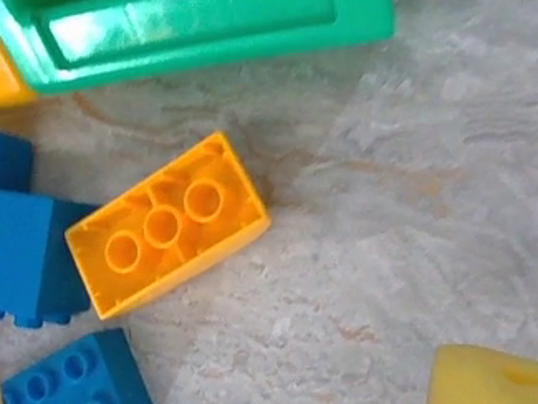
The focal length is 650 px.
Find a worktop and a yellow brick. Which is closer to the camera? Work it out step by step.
Worktop: pixel (537, 153), depth ≈ 18.5 cm
Yellow brick: pixel (168, 224), depth ≈ 20.7 cm
Compare the depths: 18.5 < 20.7
Closer: worktop
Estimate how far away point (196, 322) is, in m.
0.21
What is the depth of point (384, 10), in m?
0.17
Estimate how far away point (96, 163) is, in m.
0.24
